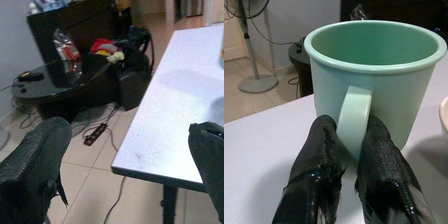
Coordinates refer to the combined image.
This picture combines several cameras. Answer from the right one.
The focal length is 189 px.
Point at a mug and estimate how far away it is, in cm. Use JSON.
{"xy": [374, 79], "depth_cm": 8.1}
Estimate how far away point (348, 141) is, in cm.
7.3
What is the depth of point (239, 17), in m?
1.255
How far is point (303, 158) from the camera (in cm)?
6.4
